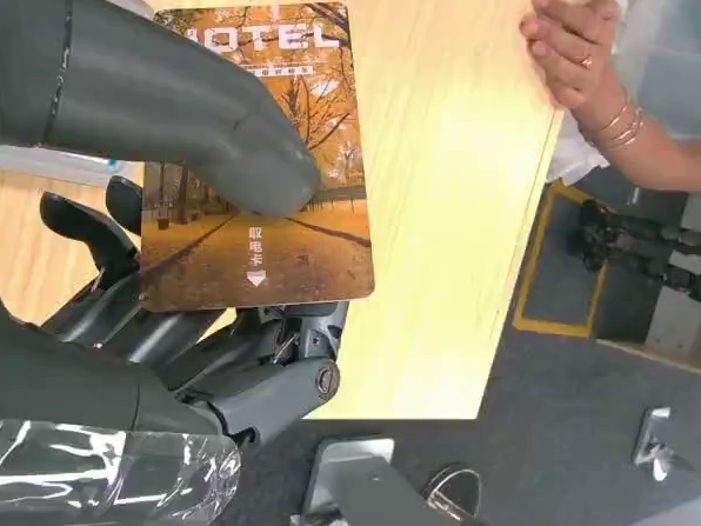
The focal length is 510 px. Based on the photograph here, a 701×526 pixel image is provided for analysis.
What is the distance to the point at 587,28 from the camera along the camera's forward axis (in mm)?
452

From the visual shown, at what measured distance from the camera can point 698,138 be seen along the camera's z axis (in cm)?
73.4

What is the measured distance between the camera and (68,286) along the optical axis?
0.239 m

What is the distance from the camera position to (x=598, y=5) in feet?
1.511

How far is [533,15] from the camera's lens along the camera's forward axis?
1.477 ft

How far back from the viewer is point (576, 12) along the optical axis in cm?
44.9

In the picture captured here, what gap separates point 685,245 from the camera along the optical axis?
1.784 metres

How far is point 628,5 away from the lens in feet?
2.314

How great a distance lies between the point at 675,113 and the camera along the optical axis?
2.424 feet
